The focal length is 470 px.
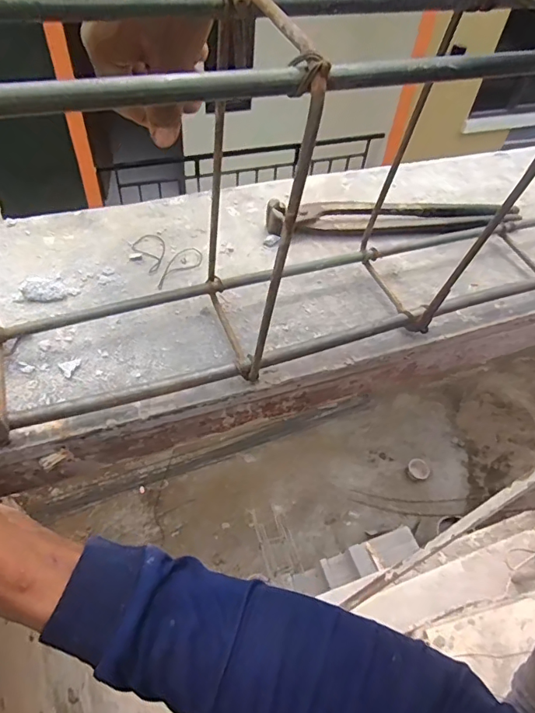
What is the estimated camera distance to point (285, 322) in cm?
35.2

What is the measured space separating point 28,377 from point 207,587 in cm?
17.3

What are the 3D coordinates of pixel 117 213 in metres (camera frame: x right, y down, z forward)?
(-0.138, -0.130, 0.427)

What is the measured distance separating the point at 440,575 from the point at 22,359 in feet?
8.835

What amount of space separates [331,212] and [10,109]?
1.079 feet

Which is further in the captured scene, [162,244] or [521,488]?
[521,488]

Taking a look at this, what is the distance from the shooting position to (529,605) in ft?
4.169

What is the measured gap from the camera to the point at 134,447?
31.4cm

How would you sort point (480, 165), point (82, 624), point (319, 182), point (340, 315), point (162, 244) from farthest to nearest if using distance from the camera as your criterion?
point (480, 165)
point (319, 182)
point (162, 244)
point (340, 315)
point (82, 624)

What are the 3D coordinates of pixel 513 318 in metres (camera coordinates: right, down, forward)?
(0.197, -0.030, 0.373)

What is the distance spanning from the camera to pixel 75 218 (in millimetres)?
416

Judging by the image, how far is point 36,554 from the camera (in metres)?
0.231

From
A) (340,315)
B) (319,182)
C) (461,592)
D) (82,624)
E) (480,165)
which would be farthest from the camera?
(461,592)

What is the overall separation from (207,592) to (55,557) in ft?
0.273

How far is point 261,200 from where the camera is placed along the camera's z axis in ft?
1.504

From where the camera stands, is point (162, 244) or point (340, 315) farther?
point (162, 244)

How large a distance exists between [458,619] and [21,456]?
1363 mm

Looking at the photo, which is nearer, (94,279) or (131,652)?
(131,652)

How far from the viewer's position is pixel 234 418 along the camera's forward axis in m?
0.332

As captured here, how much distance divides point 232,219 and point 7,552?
0.319 metres

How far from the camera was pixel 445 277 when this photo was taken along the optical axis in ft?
1.316

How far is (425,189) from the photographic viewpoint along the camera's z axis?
491mm

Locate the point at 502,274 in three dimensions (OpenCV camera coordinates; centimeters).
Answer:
(20.3, -7.1, 40.3)
